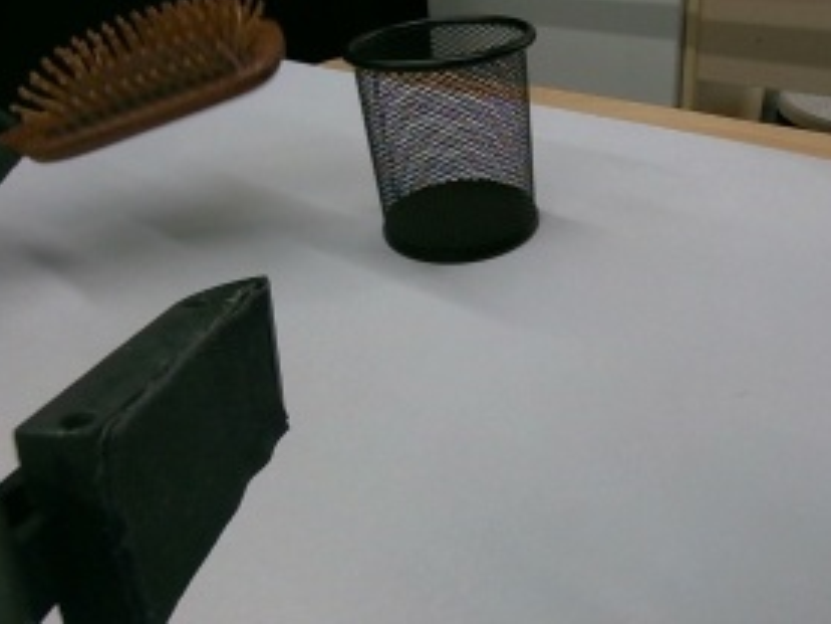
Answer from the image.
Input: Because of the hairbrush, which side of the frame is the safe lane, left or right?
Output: right
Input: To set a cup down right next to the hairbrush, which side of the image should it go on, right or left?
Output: left
